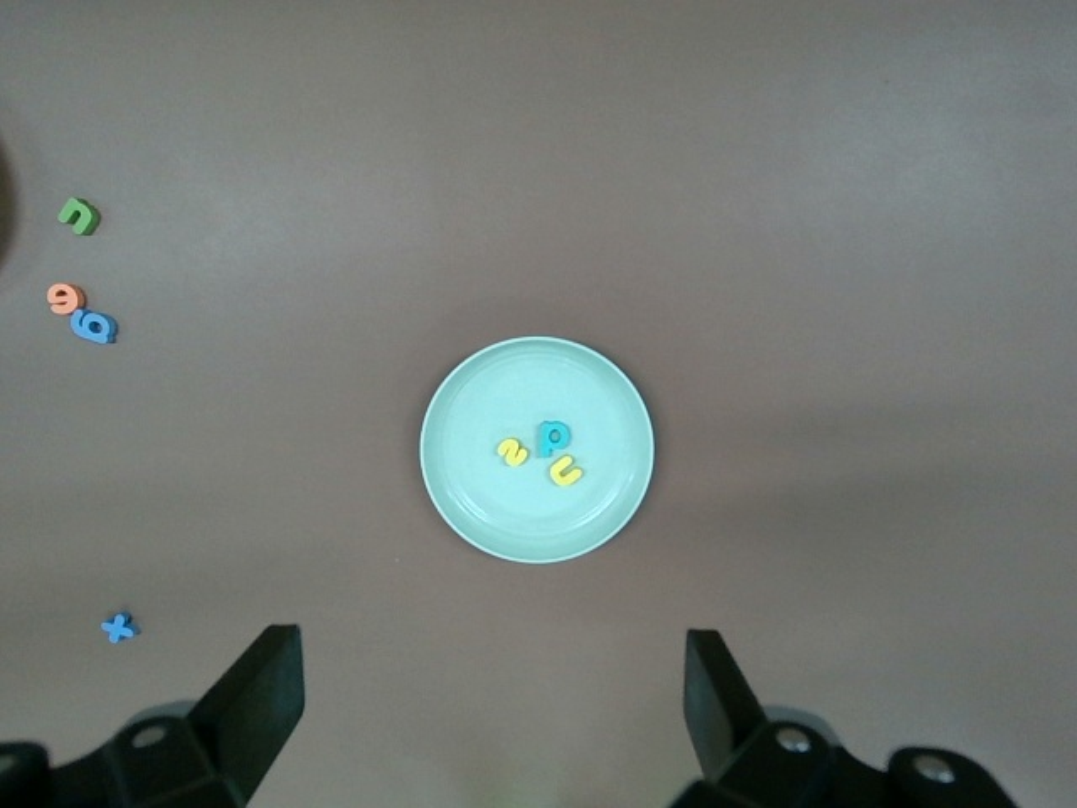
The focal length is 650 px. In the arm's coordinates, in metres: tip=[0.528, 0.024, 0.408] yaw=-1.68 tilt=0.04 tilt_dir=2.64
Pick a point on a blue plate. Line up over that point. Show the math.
Blue plate: pixel (547, 394)
Where the gripper would land: (532, 404)
Offset right in the image ≈ 0.012 m
Offset up in the image ≈ 0.007 m
Image right, in the arm's axes = (cos(yaw), sin(yaw)) = (cos(-1.68), sin(-1.68)) = (-0.109, -0.994)
Image up, in the arm's axes = (-sin(yaw), cos(yaw)) = (0.994, -0.109)
Move = offset right × image right + offset up × image up = 0.012 × (-0.109, -0.994) + 0.007 × (0.994, -0.109) = (0.006, -0.013) m
New position = tip + move = (0.528, 0.024) + (0.006, -0.013) = (0.534, 0.011) m
Length of the move = √(0.006² + (-0.013)²) = 0.014 m
Already lined up (within 0.02 m)? 0.014 < 0.02, so yes
